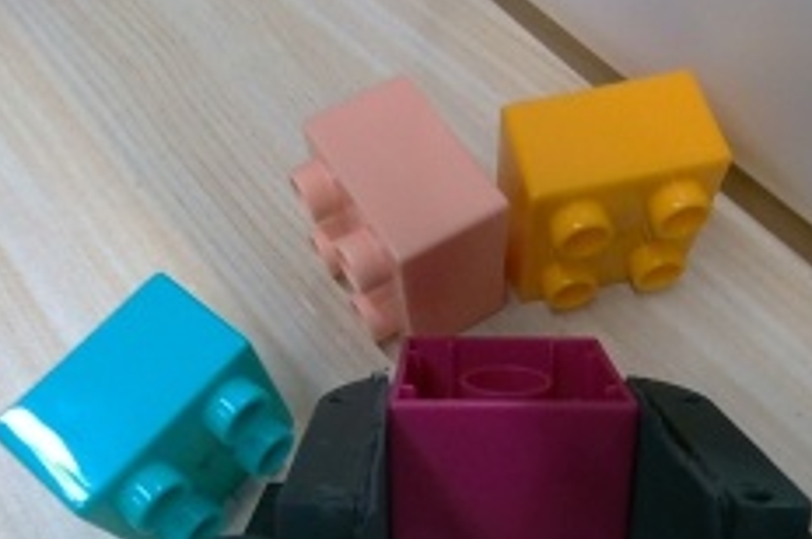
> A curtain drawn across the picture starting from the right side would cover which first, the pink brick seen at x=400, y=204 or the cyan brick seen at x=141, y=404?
The pink brick.
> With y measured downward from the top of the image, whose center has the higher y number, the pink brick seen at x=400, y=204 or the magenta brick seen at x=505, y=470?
The magenta brick.
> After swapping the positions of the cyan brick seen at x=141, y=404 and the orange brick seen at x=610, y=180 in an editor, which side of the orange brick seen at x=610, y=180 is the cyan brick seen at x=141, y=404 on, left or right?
Right.
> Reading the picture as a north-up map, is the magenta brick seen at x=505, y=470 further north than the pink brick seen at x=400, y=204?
No.
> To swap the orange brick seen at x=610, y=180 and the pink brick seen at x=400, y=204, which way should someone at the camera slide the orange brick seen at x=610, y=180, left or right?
Left.
